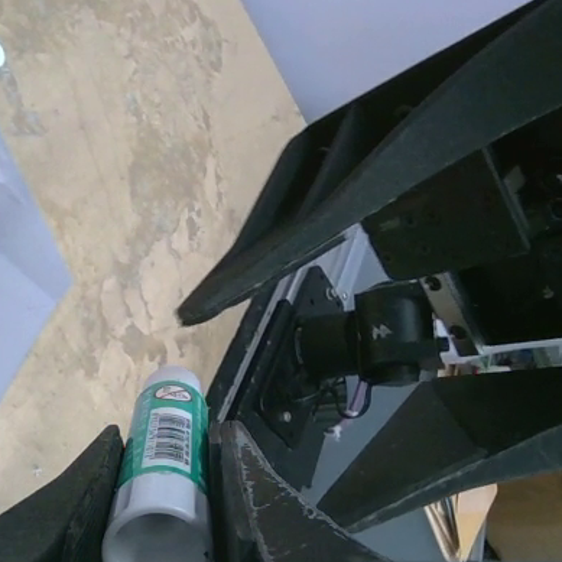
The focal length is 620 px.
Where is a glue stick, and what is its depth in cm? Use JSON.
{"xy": [156, 539], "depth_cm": 10.6}
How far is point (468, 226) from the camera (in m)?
0.176
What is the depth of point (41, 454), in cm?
38.5
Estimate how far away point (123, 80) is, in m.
0.497
